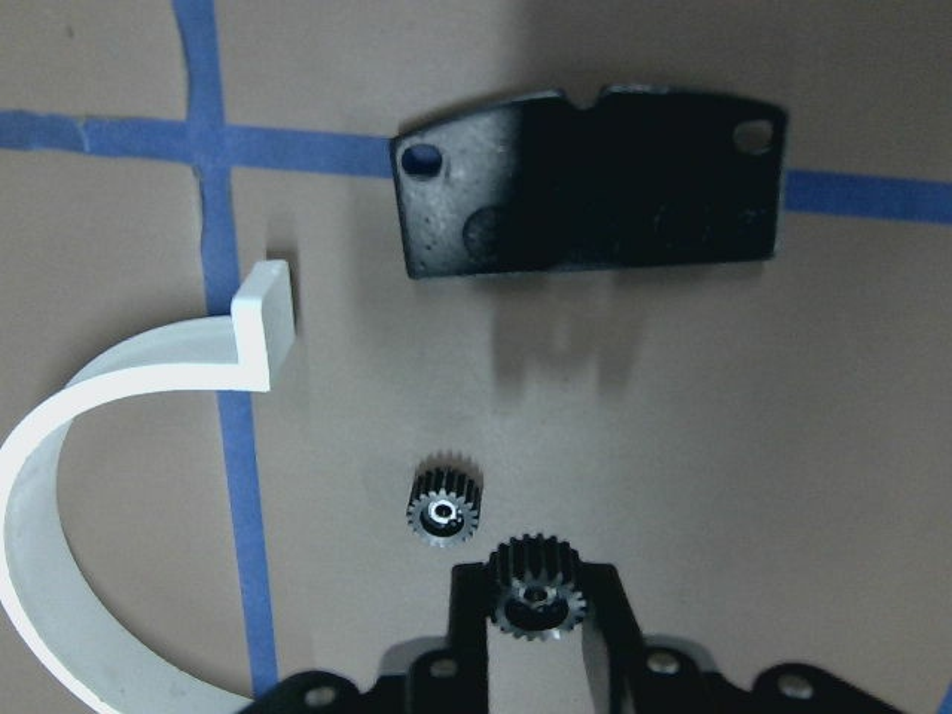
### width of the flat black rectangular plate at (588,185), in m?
around 0.036 m

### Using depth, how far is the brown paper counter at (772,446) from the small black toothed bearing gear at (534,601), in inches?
around 3.5 in

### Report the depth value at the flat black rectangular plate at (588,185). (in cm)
around 15.6 cm

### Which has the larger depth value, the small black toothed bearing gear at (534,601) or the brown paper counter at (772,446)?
the brown paper counter

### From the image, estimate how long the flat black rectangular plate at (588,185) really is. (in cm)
around 8.7 cm

